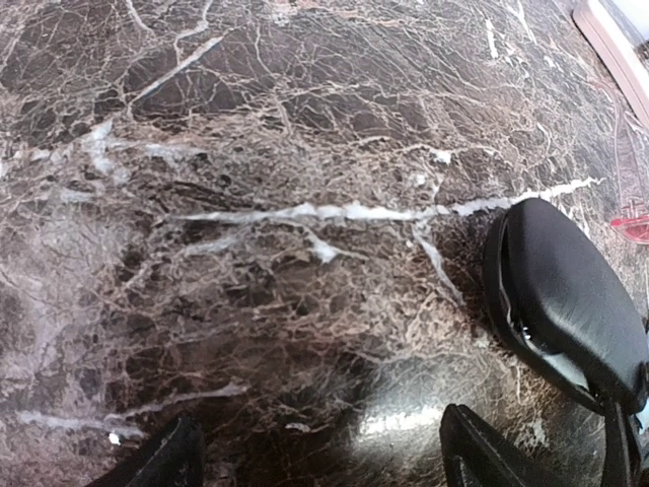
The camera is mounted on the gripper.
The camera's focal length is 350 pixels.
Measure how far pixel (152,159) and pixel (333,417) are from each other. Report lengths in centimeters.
10.7
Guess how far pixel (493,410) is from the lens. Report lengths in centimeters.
13.2
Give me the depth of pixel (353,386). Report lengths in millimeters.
115
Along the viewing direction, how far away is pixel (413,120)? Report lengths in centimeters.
14.2
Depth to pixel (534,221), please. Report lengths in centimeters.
12.1
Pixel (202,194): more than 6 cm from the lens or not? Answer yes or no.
Yes
